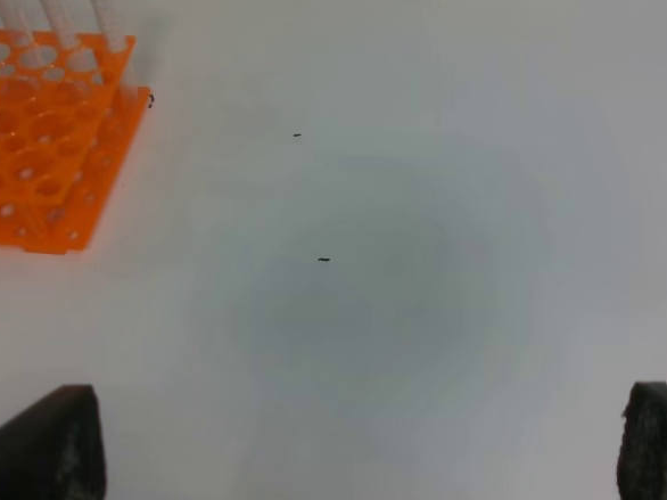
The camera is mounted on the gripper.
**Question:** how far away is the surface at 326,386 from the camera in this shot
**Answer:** 411 mm

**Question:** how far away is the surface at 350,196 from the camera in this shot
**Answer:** 509 mm

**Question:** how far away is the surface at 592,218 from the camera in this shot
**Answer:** 490 mm

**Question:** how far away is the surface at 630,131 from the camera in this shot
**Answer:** 546 mm

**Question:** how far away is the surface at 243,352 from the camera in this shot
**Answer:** 427 mm

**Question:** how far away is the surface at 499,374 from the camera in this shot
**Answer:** 413 mm

